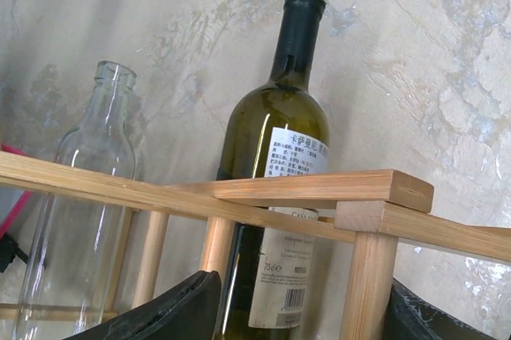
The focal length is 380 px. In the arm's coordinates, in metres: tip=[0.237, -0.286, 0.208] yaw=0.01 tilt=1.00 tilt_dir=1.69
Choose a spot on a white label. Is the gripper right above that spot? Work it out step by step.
White label: at (297, 151)
Going straight down, the gripper lands at: (335, 276)
Offset right in the image ≈ -0.014 m
Offset up in the image ≈ 0.078 m
Image right, in the arm's axes = (cos(yaw), sin(yaw)) = (cos(0.01), sin(0.01)) = (1.000, 0.010)
Image up, in the arm's axes = (-sin(yaw), cos(yaw)) = (-0.010, 1.000)
Move = offset right × image right + offset up × image up = -0.014 × (1.000, 0.010) + 0.078 × (-0.010, 1.000) = (-0.015, 0.078) m
Target = tip + move = (0.237, -0.286) + (-0.015, 0.078) = (0.222, -0.208) m
Length of the move = √((-0.015)² + 0.078²) = 0.079 m
Lined up (within 0.02 m)? 0.079 ≥ 0.02, so no
